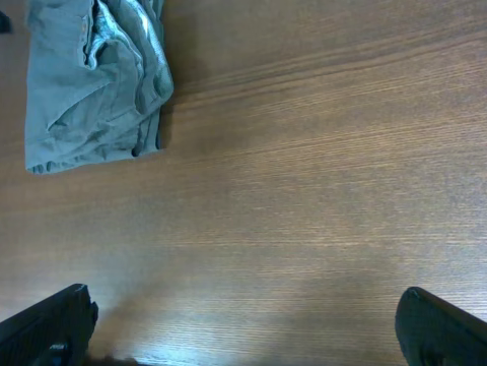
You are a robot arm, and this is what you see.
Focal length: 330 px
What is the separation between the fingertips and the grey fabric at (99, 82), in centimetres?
44.4 cm
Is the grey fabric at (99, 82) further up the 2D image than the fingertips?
yes
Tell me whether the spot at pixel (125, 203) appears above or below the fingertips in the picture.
above
